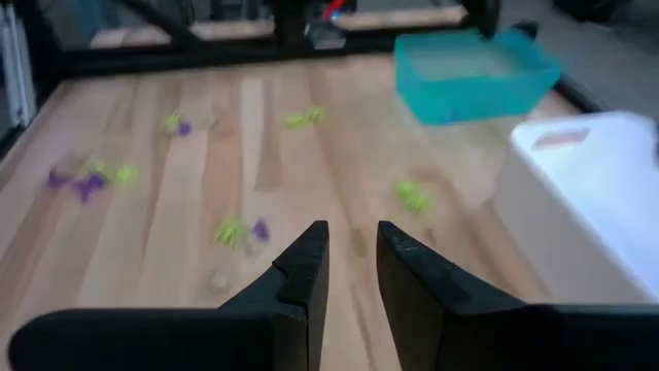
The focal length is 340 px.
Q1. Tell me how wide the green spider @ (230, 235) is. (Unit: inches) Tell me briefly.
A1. I'd put it at 1.0 inches.

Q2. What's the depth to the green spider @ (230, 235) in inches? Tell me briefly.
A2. Looks like 12.2 inches.

